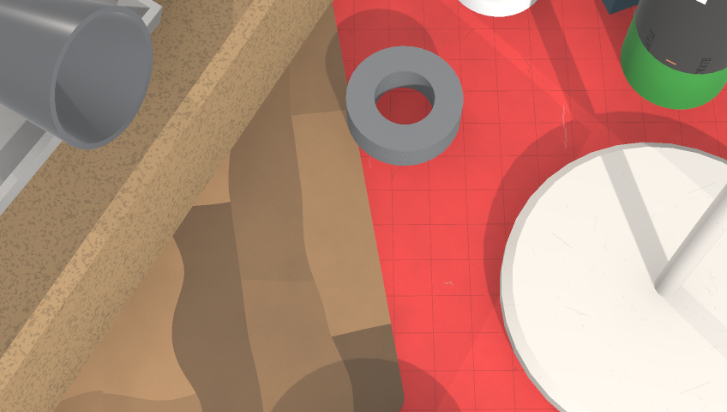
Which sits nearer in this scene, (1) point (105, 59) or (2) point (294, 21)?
(1) point (105, 59)

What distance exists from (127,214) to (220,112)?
79mm

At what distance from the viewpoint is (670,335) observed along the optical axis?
1.950 ft

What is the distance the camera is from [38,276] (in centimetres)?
62.1

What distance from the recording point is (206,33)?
2.216 ft

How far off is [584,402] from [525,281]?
0.065m

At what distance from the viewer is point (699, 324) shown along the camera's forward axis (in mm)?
597

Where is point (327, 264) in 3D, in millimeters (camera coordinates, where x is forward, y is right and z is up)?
(625, -18, -30)

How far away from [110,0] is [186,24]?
0.154 ft

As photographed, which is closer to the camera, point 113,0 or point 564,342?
point 564,342

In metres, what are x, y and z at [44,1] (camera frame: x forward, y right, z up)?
(0.554, -0.146, 0.093)

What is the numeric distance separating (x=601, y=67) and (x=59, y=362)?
1.078 feet

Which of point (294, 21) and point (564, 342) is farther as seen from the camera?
point (294, 21)

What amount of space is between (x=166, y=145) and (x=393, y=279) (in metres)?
0.137

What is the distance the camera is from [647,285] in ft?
1.982

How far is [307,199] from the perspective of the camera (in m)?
0.639

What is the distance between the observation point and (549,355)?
1.937 ft

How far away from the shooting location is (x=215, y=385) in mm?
600

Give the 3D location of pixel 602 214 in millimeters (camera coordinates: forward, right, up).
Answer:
(619, 122, -4)

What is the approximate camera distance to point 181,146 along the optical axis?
58.0 centimetres

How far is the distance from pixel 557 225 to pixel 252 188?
6.30 inches
